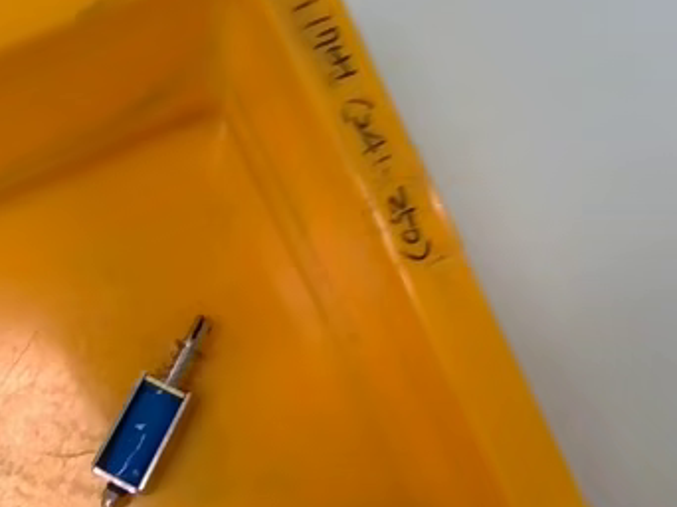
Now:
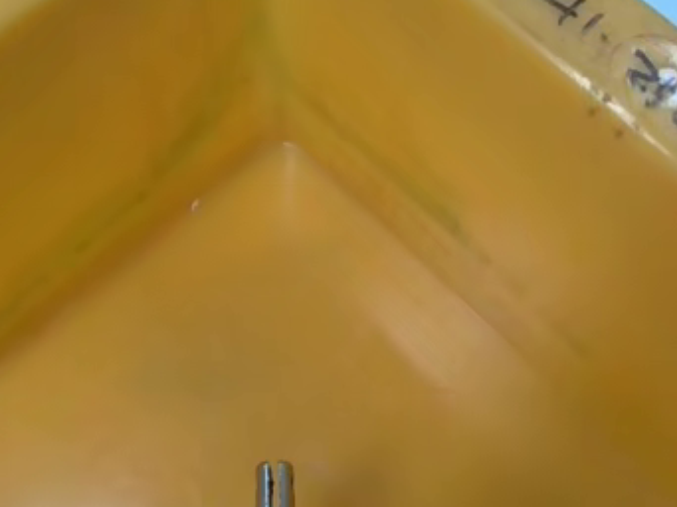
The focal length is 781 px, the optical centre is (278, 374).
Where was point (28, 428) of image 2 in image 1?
out of view
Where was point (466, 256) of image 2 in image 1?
[306, 250]
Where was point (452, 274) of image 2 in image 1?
[299, 256]
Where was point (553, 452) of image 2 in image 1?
[323, 393]
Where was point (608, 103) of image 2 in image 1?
[373, 211]
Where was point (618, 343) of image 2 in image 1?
[368, 341]
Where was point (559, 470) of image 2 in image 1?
[323, 405]
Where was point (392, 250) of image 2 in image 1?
[268, 224]
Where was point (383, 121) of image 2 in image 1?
[274, 146]
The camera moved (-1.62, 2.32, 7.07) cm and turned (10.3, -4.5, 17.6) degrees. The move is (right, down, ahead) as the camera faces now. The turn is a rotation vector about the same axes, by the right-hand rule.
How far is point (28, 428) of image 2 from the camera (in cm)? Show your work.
Match in image 1: out of view, so can't triangulate
Depth by eye: about 15.7 cm
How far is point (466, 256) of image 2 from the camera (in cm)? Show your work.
Match in image 1: (306, 250)
Lens distortion: small
Corrected for the turn = (306, 250) rotated by (-10.3, 4.5, -17.6) degrees = (349, 377)
Shift in y = 377 - 256 = 121 px
Pixels from centre = 377 - 374 = 3 px
Depth = (focal length * move down - pixels from centre * move ahead) / shift = (781 * 2.32 - 3 * 7.07) / 121 = (1811.92 - 21.21) / 121 = 1790.71 / 121 = 14.8 cm
